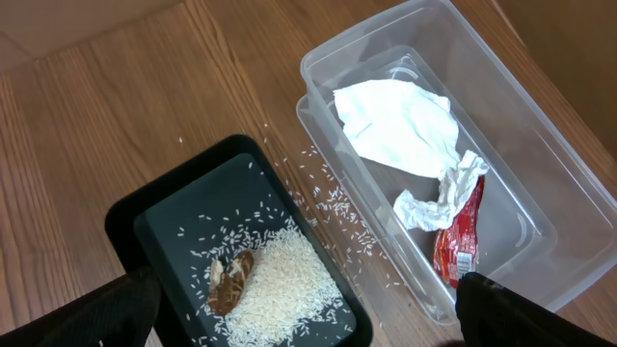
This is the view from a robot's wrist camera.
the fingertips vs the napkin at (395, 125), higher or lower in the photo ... lower
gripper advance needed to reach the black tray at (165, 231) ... 231mm
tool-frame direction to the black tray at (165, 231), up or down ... down
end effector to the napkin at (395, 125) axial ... 308mm
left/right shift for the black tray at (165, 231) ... 171mm to the left
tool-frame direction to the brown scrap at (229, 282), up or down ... down
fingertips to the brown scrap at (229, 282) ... 273mm
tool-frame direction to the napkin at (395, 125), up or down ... down
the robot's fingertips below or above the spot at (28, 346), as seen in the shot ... above
